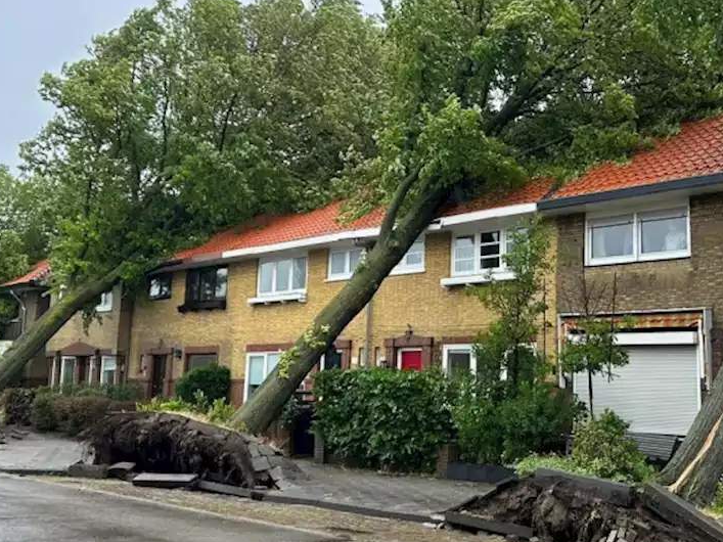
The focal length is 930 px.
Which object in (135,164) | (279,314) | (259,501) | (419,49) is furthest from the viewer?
(135,164)

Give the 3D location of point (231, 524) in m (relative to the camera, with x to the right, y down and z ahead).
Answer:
(-1.73, 3.41, 12.93)

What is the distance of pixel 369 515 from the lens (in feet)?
45.9

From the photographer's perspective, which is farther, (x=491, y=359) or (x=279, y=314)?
(x=279, y=314)

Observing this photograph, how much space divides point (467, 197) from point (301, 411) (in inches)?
249

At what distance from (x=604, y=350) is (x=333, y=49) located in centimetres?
1845

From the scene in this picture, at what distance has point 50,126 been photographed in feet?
101

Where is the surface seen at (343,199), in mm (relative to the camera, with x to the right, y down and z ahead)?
(-508, -2031, 26614)

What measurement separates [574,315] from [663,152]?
3.94m

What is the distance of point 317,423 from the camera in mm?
20924

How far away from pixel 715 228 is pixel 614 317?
95.6 inches

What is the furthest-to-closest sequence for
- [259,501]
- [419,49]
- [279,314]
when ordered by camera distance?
[279,314] > [419,49] > [259,501]

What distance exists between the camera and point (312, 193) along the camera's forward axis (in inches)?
1188

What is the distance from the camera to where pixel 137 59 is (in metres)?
31.2

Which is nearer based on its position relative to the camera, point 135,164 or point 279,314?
point 279,314

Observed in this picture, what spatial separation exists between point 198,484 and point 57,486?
2.56m

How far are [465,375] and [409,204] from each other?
450 cm

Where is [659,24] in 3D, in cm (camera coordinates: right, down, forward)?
(482, -400, 1459)

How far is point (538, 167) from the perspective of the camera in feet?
69.0

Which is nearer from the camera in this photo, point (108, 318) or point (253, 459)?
point (253, 459)

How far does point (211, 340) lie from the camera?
2922 centimetres

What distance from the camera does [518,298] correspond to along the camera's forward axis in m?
17.1

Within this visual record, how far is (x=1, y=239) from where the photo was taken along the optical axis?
36405 mm
